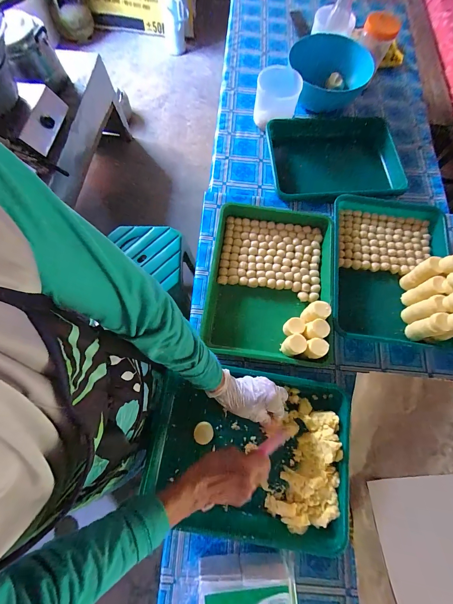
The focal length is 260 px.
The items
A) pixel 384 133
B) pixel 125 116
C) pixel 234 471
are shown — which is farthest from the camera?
pixel 125 116

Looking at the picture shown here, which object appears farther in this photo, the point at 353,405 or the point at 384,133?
the point at 384,133

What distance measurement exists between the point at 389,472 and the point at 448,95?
1586 mm

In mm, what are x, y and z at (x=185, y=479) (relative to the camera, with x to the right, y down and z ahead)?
(-59, 259, 380)

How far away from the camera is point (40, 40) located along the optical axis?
101.1 centimetres

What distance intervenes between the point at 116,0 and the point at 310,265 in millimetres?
2458

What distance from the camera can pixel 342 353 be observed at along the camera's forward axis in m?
0.55

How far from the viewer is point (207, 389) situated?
434 mm

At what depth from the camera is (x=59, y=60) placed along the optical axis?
1123mm

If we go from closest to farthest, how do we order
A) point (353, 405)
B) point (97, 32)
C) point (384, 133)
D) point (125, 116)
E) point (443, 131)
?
point (353, 405)
point (384, 133)
point (443, 131)
point (125, 116)
point (97, 32)

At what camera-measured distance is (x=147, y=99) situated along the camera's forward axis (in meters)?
1.65

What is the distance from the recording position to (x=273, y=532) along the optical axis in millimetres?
449

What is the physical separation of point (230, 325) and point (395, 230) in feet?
1.54

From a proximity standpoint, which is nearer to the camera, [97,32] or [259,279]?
[259,279]

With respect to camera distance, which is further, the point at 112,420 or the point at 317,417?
the point at 317,417

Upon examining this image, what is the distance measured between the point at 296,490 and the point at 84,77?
5.443ft

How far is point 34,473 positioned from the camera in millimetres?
176

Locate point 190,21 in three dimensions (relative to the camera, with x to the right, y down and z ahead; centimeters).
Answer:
(-25.7, -203.1, 188.9)

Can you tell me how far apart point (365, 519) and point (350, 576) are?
0.11 m

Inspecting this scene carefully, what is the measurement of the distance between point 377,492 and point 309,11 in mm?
1588

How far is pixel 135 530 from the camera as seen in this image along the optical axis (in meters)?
0.32

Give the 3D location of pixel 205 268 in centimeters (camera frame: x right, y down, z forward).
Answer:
(-4.9, -8.0, 61.7)

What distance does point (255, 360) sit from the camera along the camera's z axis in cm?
55.6
